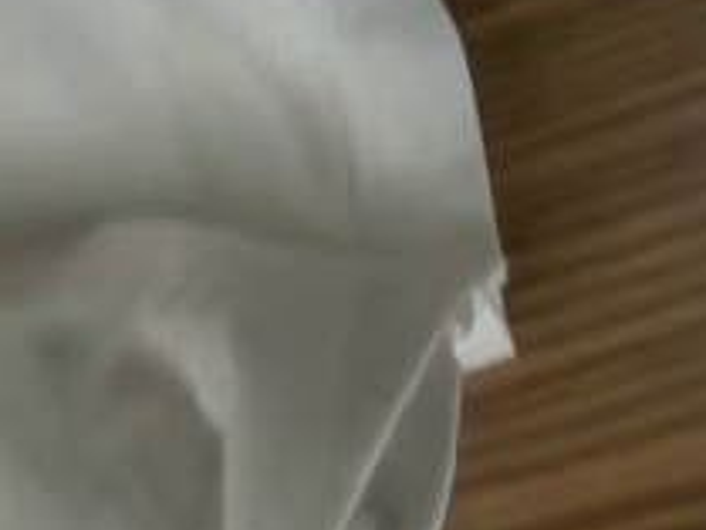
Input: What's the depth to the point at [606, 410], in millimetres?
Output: roughly 254 millimetres
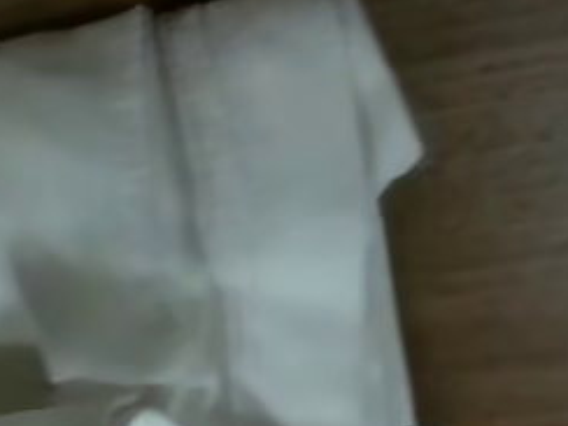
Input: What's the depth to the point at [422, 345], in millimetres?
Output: roughly 165 millimetres
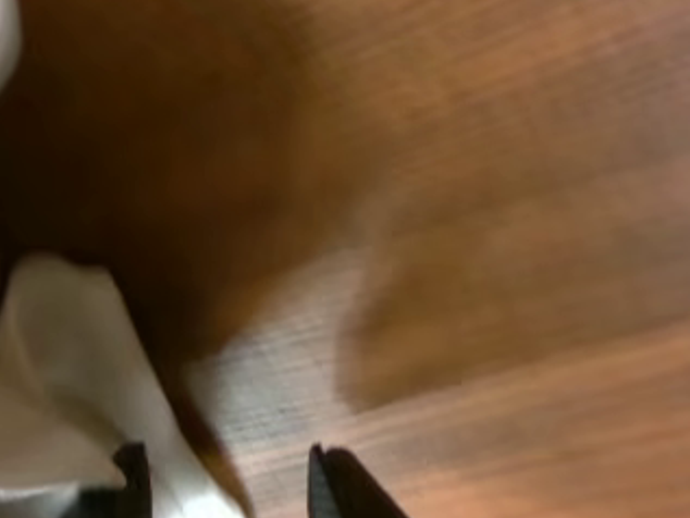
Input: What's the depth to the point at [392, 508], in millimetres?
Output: roughly 75 millimetres
